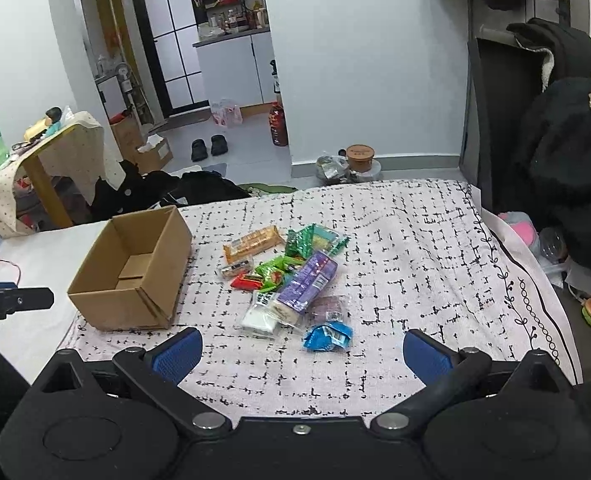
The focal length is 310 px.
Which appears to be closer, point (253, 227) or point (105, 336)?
point (105, 336)

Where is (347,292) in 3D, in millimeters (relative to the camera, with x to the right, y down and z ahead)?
(74, 73, 434)

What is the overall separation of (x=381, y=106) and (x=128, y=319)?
4.584 feet

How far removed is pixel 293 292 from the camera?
1.320ft

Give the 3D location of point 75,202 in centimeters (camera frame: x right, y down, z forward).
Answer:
(-124.0, -22.4, 144.1)

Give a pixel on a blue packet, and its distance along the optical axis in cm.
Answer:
[329, 335], 36.2 cm

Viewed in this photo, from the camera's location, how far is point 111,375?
0.075 metres

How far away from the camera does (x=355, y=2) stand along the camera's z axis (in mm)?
1045

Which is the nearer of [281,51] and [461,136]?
[281,51]

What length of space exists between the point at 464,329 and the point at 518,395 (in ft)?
1.040

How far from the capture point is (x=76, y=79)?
127.7cm

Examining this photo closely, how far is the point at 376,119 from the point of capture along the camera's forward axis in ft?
4.675

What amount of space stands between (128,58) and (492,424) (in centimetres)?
360.1

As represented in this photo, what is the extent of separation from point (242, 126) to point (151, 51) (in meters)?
1.512

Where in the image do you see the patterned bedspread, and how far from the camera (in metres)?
(398, 247), 0.456 metres

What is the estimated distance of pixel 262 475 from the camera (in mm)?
41

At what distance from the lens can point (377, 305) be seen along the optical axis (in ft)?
1.335

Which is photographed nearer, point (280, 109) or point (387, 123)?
point (387, 123)

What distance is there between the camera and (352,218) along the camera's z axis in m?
0.554
